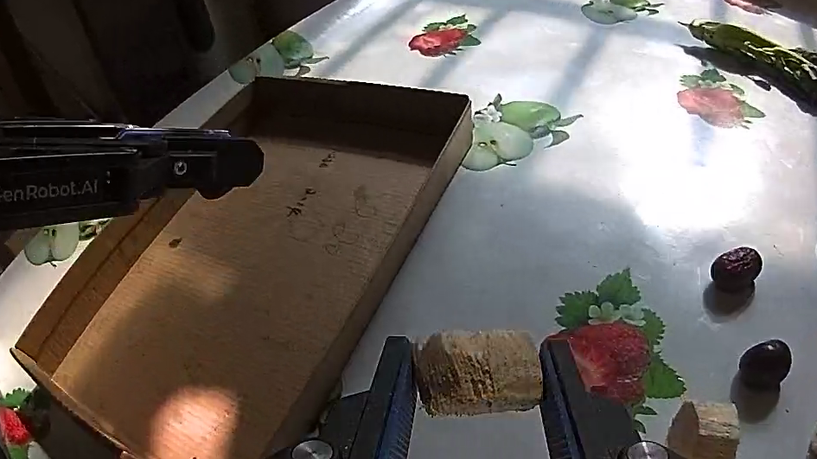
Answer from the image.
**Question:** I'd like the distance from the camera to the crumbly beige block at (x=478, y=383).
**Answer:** 10.8 centimeters

